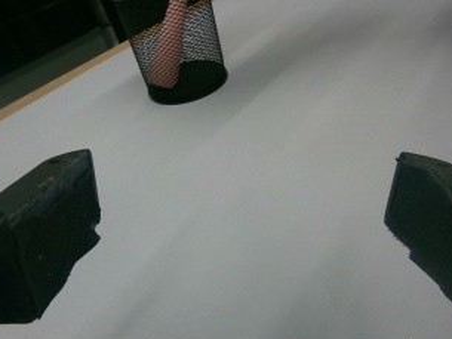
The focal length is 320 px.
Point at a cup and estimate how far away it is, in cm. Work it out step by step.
Position in the image: (183, 45)
Endpoints: (135, 54), (217, 36)
Size in pixels = sqrt((217 - 135)**2 + (54 - 36)**2) = 84 px
Actual size ~ 7.8 cm
Distance from the camera = focal length * actual size / size in pixels = 320 * 7.8 / 84 = 29.7 cm
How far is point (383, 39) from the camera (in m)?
0.328
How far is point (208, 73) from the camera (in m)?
0.305
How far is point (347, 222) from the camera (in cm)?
17.1
